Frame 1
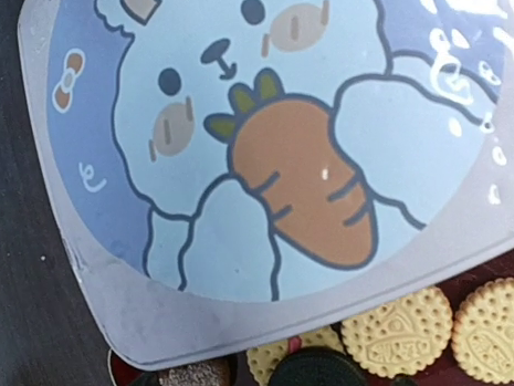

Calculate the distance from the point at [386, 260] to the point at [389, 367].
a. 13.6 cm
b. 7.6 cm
b
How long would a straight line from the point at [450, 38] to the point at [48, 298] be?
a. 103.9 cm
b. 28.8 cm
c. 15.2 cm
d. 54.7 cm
b
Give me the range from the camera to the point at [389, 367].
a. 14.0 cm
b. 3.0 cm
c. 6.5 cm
a
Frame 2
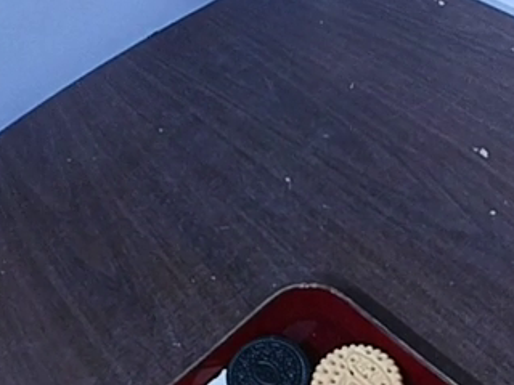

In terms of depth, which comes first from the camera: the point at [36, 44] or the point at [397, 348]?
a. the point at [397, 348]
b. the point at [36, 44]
a
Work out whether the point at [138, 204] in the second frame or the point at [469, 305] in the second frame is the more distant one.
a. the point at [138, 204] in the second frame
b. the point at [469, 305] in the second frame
a
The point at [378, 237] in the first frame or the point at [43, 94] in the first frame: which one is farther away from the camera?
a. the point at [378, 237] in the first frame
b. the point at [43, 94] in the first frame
b
